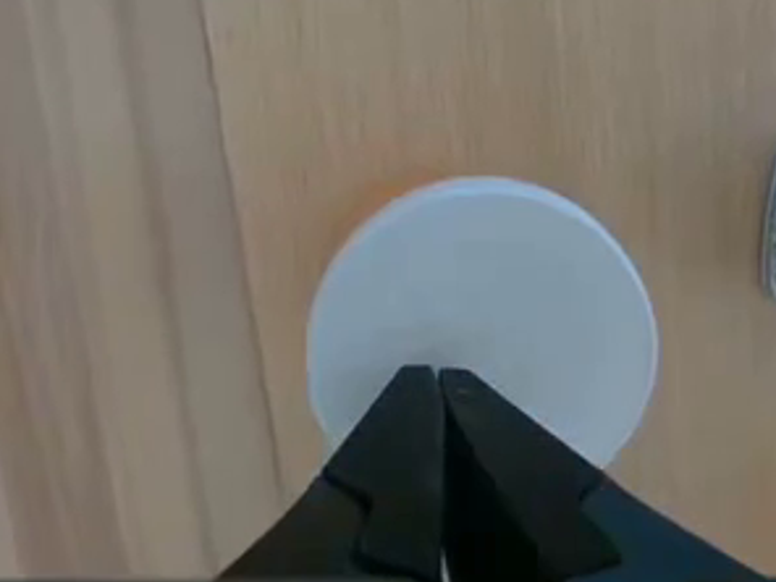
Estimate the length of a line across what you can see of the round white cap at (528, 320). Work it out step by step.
Physical size ≈ 4.3 cm
Endpoints: (312, 305), (657, 329)
Size in the image = sqrt((657 - 312)^2 + (329 - 305)^2) = 346 px
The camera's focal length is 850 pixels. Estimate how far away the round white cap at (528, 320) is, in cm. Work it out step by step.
Distance = focal length * physical size / size in the image = 850 * 4.3 / 346 = 10.6 cm
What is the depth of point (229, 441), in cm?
22.2
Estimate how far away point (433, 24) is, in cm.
16.5
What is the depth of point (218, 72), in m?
0.164
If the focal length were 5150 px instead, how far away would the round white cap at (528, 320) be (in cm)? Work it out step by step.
Distance = focal length * physical size / size in the image = 5150 * 4.3 / 346 = 64.0 cm
